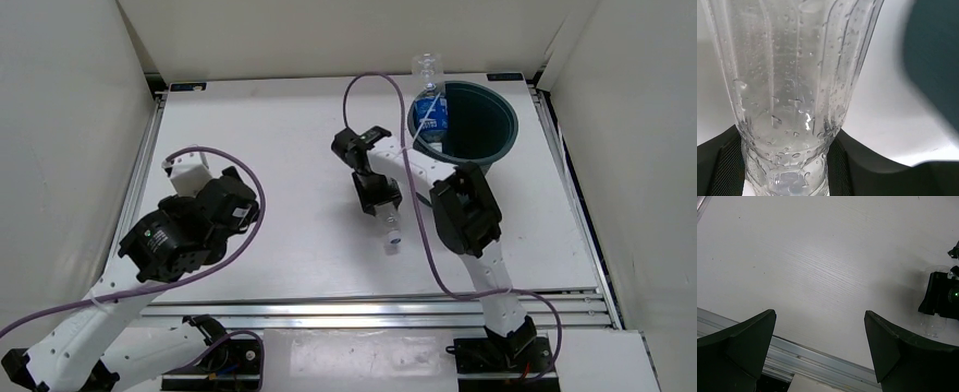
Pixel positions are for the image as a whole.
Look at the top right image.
How distant is the bottle at pixel (792, 71) from the gripper fingertips? No need to be exact.
Approximately 8 cm.
